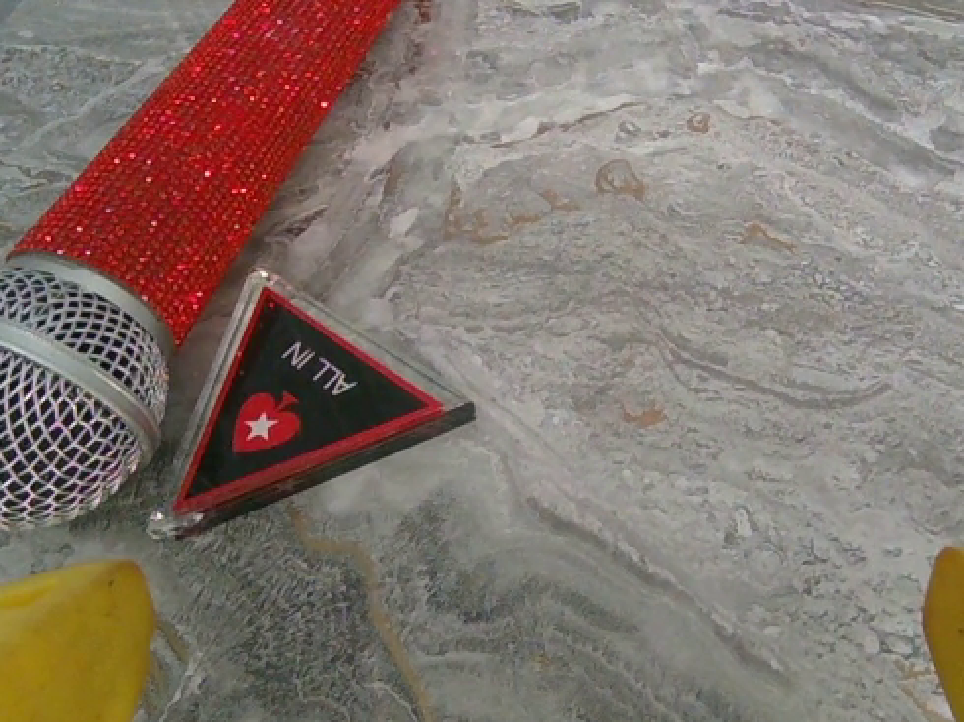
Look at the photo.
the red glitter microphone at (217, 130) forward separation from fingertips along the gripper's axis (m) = 0.116
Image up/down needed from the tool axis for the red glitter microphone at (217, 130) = up
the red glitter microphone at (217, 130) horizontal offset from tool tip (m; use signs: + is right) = -0.076
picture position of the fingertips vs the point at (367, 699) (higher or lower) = higher
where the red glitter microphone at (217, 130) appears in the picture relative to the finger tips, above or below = above
